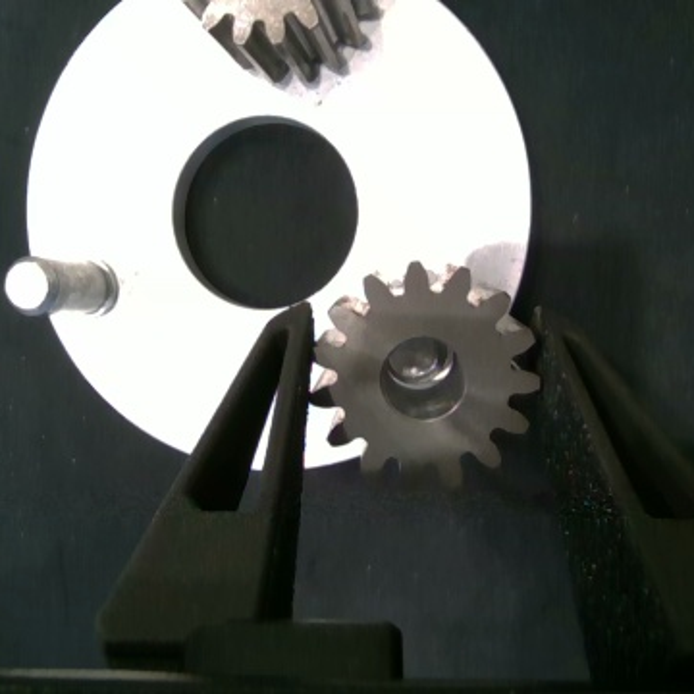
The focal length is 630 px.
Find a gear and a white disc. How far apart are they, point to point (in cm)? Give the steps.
Gear: at (421, 382), depth ~ 12.4 cm
White disc: at (151, 97), depth ~ 16.7 cm
Difference in the image plane ~ 10.1 cm
Depth difference = 16.7 - 12.4 = 4.3 cm
Distance = sqrt(difference in the image plane**2 + depth difference**2) = sqrt(10.1**2 + 4.3**2) = 11.0 cm
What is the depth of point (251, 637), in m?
0.062
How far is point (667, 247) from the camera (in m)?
0.158
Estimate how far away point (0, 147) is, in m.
0.180
